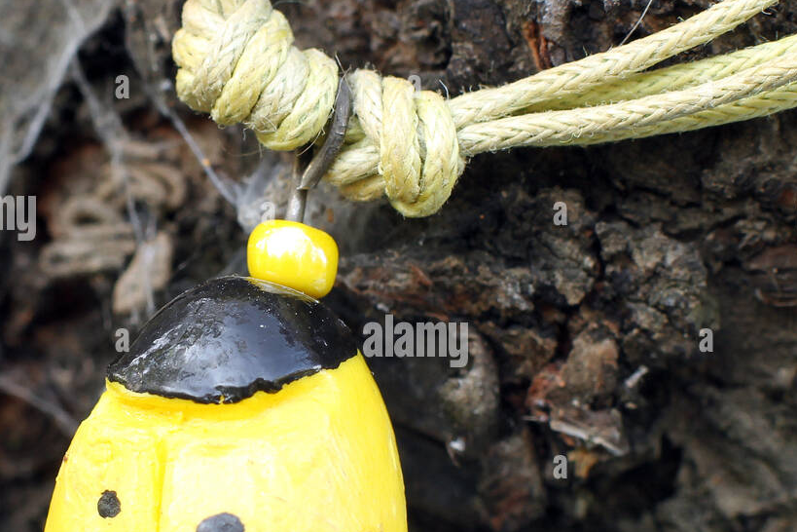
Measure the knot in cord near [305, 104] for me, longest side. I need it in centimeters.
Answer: 1.3cm
